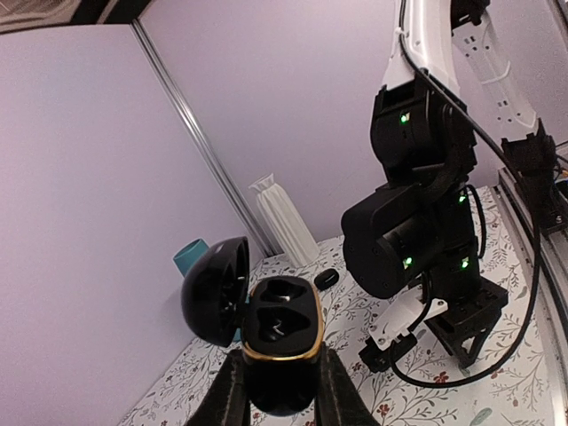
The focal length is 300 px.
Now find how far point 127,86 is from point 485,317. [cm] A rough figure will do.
Best guess: 95 centimeters.
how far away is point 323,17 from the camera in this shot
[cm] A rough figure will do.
Approximately 62 centimeters.
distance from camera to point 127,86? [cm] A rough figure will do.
Estimated at 76 centimeters.
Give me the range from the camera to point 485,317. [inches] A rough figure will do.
8 inches.
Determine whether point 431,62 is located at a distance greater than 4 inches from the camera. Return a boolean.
True
